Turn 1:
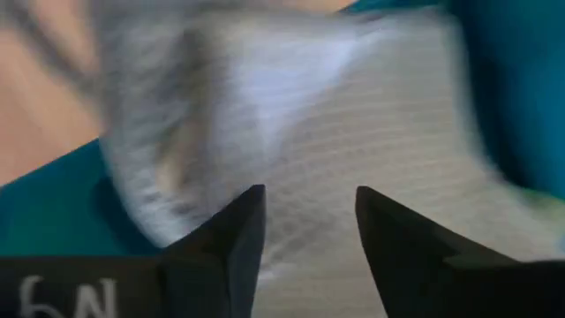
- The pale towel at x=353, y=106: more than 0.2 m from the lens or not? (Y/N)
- N
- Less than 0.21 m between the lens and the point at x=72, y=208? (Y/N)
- Y
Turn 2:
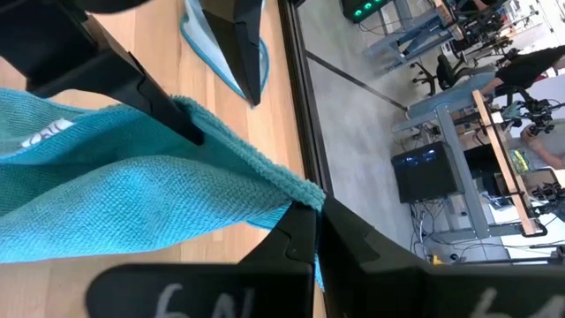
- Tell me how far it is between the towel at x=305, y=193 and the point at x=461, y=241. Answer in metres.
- 3.159 m
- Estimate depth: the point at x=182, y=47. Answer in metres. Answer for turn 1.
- 0.150 m
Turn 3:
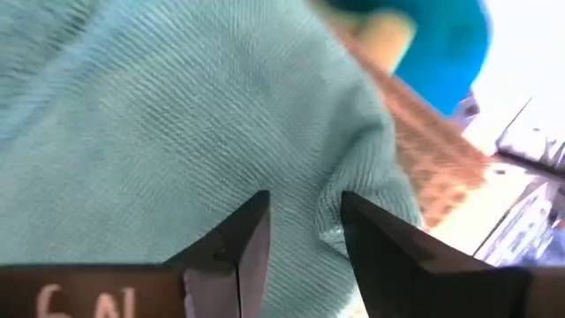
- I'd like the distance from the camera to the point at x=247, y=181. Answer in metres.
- 0.099 m
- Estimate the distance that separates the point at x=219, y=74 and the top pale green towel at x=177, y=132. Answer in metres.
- 0.024 m
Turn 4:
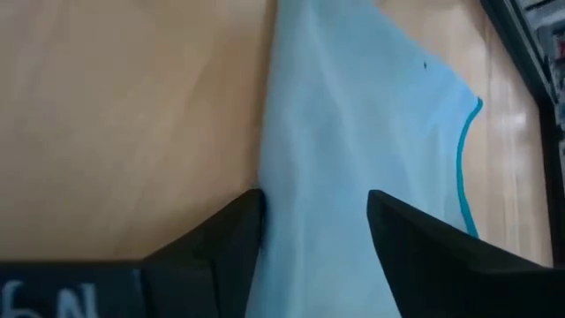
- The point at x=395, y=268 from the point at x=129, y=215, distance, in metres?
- 0.079 m
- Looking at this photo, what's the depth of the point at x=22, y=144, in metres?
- 0.070 m
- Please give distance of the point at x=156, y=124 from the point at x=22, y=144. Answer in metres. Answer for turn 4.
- 0.032 m
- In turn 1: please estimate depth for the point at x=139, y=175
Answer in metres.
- 0.154 m
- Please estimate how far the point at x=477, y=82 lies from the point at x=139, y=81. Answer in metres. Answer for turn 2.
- 3.364 m
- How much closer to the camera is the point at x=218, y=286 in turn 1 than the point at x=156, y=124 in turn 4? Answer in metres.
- 0.029 m
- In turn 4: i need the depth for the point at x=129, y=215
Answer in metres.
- 0.086 m
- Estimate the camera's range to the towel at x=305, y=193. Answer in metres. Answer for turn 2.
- 0.098 m
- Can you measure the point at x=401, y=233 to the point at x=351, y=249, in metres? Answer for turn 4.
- 0.050 m
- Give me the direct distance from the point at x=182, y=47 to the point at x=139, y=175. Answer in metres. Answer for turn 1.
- 0.072 m
